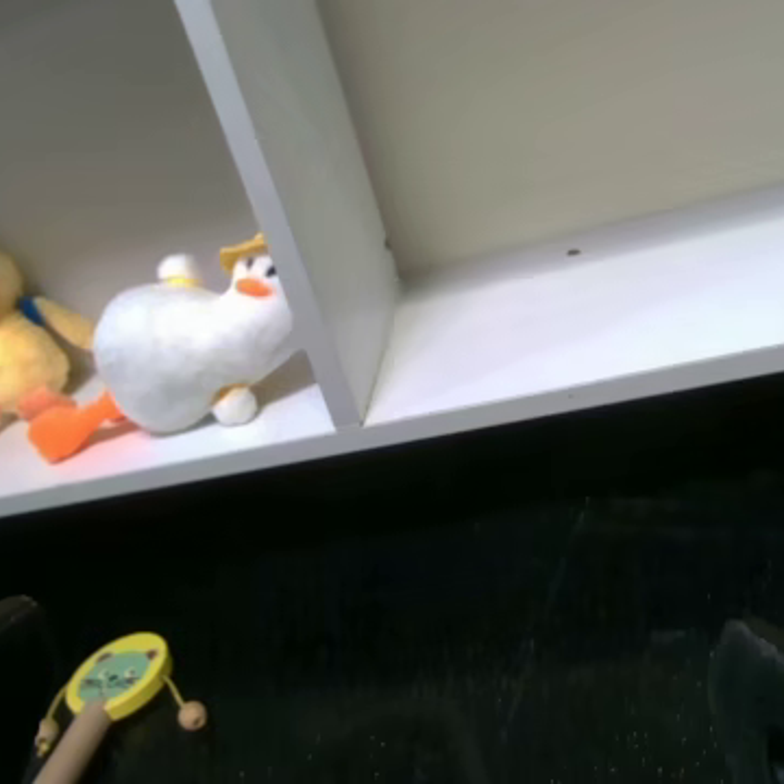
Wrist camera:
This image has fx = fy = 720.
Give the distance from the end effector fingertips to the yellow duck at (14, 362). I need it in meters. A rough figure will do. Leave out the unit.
0.42
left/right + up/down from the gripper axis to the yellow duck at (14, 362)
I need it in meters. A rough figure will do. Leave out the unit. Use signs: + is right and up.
-0.24, -0.12
